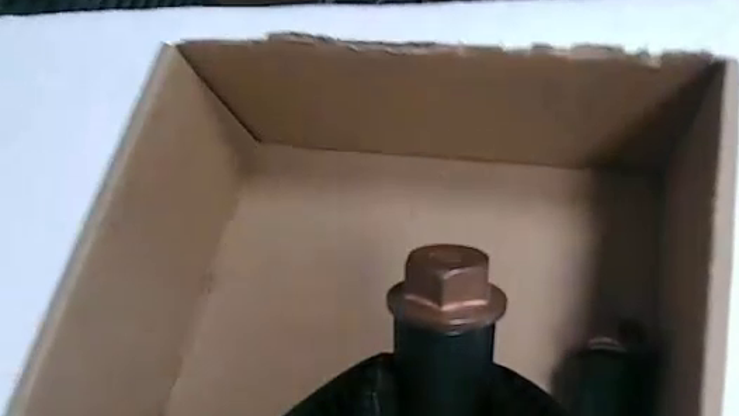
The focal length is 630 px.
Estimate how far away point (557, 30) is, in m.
0.23
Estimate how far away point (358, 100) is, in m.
0.19
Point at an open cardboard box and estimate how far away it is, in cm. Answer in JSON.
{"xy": [211, 302], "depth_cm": 20.9}
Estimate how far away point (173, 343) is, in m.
0.20
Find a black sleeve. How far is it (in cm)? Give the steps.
Location: (439, 408)
Endpoints: (394, 407), (488, 414)
Span in the image = sqrt((488 - 394)**2 + (414 - 407)**2) = 94 px
Actual span ~ 1.9 cm
Distance = focal length * actual span / span in the image = 630 * 1.9 / 94 = 12.7 cm
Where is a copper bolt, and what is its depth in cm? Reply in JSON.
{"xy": [447, 294], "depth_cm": 11.4}
